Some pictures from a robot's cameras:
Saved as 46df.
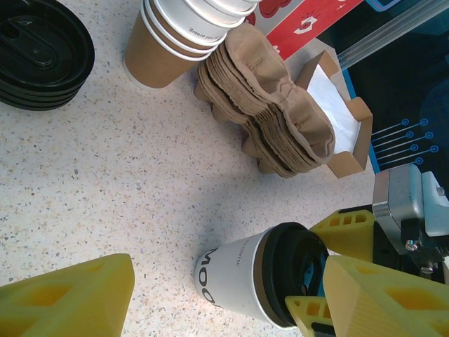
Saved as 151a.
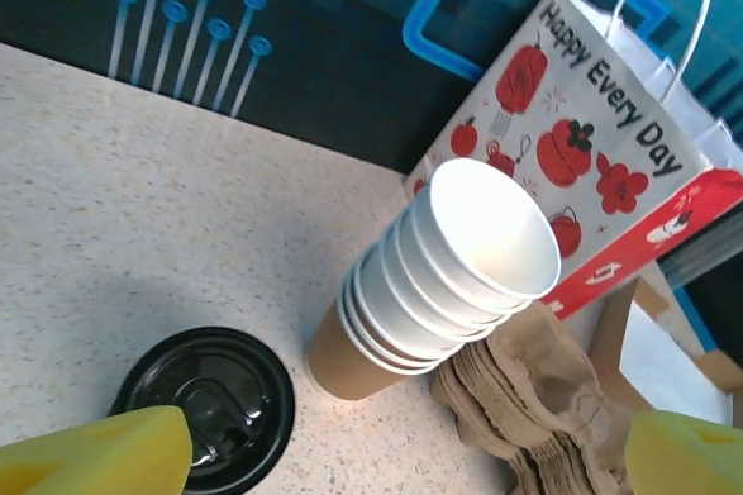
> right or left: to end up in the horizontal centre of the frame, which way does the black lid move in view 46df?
left
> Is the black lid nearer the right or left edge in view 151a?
left
